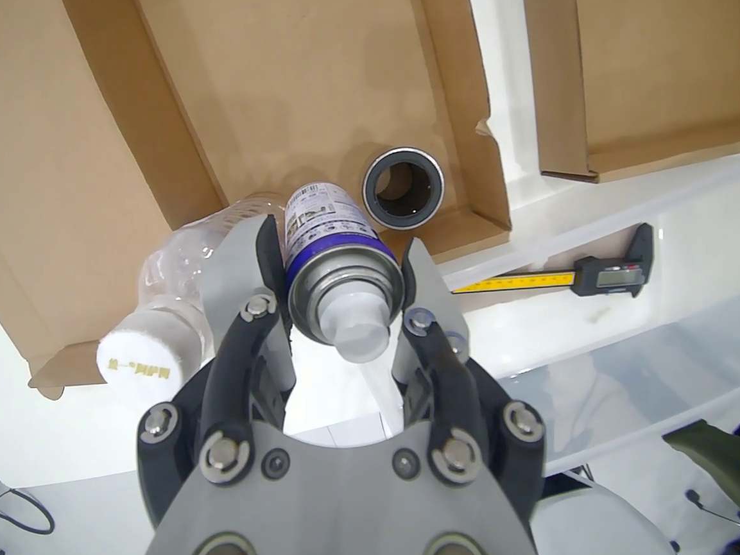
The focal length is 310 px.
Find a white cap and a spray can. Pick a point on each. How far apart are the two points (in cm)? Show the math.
White cap: pixel (355, 314), depth: about 9.9 cm
Spray can: pixel (346, 285), depth: about 10.6 cm
Difference in the image plane: about 0.9 cm
Depth difference = 10.6 - 9.9 = 0.7 cm
Distance = sqrt(difference in the image plane^2 + depth difference^2) = sqrt(0.9^2 + 0.7^2) = 1.1 cm
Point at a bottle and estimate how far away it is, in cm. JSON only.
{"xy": [146, 358], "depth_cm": 9.3}
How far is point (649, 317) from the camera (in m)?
0.30
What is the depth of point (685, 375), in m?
0.25
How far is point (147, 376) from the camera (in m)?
0.10
